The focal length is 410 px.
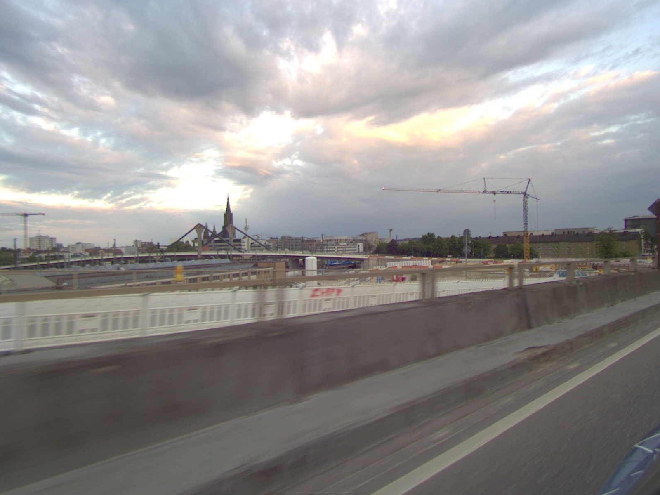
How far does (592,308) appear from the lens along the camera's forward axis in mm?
8224

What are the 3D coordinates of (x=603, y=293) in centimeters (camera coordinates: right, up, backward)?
(581, -93, -887)

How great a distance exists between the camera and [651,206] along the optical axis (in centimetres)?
1298

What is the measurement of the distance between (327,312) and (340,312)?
58 centimetres

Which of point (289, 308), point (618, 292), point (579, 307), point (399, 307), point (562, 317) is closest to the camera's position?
point (562, 317)

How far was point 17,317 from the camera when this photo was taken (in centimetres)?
719

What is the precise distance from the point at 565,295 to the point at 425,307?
878cm

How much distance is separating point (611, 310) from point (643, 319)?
2.23 feet

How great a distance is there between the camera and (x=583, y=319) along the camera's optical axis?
7236 mm

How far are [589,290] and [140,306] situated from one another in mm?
9249

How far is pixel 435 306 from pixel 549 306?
9.10 meters

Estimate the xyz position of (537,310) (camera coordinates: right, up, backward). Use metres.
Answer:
(3.30, -0.96, -6.64)

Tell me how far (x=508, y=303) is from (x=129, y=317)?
7.28 m

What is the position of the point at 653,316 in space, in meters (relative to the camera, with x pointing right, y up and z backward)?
(6.62, -1.36, -8.59)

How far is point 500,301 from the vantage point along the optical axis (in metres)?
5.96

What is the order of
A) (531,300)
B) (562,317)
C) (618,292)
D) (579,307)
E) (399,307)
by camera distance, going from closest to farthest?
(531,300)
(562,317)
(579,307)
(618,292)
(399,307)

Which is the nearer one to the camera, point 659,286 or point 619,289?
point 619,289

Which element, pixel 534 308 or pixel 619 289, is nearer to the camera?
pixel 534 308

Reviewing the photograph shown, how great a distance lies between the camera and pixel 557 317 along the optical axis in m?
7.13

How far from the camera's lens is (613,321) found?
705 cm

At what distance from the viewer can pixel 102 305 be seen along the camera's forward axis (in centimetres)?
814

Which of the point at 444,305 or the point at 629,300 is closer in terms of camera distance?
the point at 629,300

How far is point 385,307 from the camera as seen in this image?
47.3 ft
